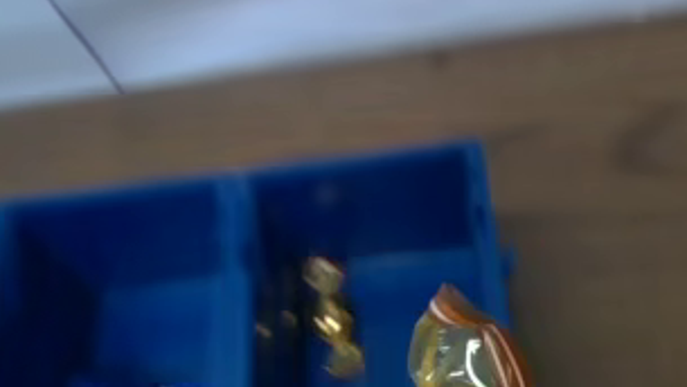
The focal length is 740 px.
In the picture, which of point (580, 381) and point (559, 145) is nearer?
point (580, 381)

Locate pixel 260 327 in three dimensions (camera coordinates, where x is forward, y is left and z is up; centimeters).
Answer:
(27.7, 3.0, -5.0)

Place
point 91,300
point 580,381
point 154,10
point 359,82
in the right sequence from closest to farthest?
point 580,381
point 91,300
point 154,10
point 359,82

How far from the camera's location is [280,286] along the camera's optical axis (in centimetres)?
31.1

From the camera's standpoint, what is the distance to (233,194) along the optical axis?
29.8 centimetres

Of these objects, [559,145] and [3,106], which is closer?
[559,145]

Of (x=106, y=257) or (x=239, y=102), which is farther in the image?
(x=239, y=102)

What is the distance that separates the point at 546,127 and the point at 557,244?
7.1 cm

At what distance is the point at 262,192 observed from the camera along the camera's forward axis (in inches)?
11.98

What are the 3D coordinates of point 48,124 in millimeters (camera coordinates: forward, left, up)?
(449, 168, 39)

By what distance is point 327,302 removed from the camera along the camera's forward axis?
1.117ft

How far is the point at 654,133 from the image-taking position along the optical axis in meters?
0.372

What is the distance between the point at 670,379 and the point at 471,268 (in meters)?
0.101

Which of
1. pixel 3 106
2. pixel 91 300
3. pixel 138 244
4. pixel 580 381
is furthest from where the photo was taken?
pixel 3 106

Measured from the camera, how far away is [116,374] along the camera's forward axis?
0.351m

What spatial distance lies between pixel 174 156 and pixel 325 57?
102mm

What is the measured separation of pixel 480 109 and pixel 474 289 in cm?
11.1

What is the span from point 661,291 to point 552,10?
173mm

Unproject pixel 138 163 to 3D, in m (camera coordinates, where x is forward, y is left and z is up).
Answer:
(0.422, 0.111, 0.016)

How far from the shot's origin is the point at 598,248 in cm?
34.4

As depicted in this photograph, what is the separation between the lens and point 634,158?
1.203 feet

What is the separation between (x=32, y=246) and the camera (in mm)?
322

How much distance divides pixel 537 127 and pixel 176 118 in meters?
0.202
